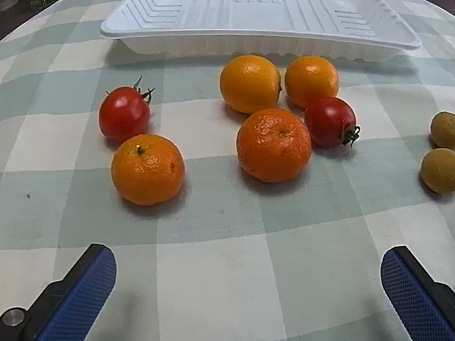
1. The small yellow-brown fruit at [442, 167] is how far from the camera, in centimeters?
17.0
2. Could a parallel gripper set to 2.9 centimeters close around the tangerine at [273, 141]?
no
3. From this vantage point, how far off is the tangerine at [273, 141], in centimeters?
16.6
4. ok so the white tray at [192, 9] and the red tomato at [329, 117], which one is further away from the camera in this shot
white tray
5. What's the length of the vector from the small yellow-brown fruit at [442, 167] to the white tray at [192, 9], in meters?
0.303
